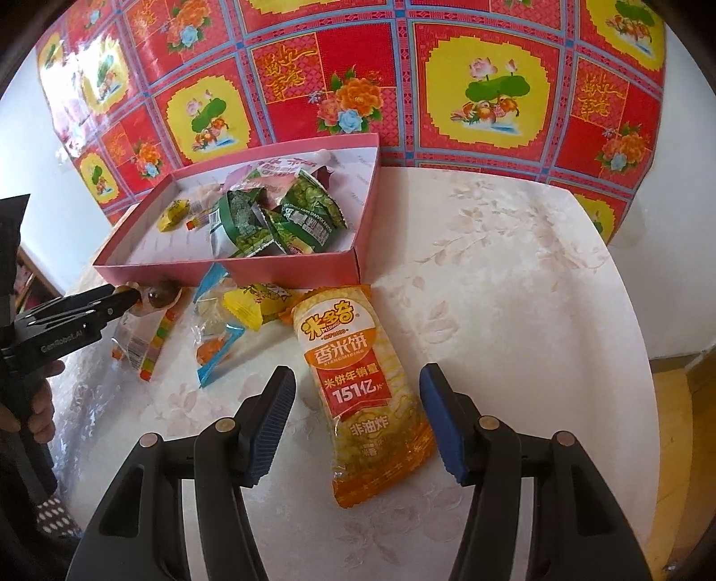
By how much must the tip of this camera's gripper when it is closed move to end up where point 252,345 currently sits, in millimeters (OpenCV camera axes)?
(-62, -10, 18)

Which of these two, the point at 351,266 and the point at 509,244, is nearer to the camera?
the point at 351,266

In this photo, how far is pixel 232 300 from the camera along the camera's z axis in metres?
0.14

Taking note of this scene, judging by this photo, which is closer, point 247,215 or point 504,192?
point 247,215

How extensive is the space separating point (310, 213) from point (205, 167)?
0.736 ft

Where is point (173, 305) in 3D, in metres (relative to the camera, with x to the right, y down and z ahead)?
(-0.134, 0.005, 0.165)

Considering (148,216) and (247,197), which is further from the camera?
(148,216)

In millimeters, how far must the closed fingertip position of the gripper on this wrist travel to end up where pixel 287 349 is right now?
43

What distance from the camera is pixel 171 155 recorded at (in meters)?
0.26

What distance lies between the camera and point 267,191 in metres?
0.19

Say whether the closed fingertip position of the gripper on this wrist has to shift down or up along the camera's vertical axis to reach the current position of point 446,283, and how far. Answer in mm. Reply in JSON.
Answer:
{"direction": "up", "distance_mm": 46}

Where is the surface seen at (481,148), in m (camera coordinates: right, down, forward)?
(0.119, -0.146, 0.219)

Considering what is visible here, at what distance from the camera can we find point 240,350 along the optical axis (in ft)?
0.48

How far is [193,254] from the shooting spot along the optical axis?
0.20 metres

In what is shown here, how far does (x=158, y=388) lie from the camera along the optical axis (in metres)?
0.13

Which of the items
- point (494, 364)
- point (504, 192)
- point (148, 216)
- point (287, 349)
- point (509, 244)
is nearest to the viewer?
point (494, 364)

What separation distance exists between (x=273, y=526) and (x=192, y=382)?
0.09m

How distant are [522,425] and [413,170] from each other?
0.23 m

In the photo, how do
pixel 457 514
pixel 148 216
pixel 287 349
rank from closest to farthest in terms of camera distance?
pixel 457 514 → pixel 287 349 → pixel 148 216

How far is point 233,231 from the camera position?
0.537 feet

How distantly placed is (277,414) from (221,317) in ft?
0.23

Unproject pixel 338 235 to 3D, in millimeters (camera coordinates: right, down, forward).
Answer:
(-14, -42, 178)

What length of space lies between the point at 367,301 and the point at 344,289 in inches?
0.51

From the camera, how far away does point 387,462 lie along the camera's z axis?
0.305 ft

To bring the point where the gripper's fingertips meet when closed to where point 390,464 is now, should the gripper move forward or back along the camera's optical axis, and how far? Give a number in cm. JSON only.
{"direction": "back", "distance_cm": 3.6}

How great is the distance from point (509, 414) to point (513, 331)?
0.149 ft

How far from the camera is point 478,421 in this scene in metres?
0.07
